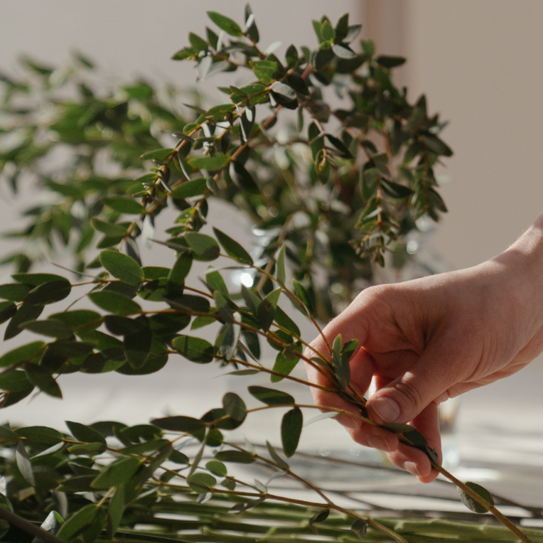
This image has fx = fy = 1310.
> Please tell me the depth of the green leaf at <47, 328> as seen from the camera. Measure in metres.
The green leaf at <47, 328> sits 0.611 meters from the camera.
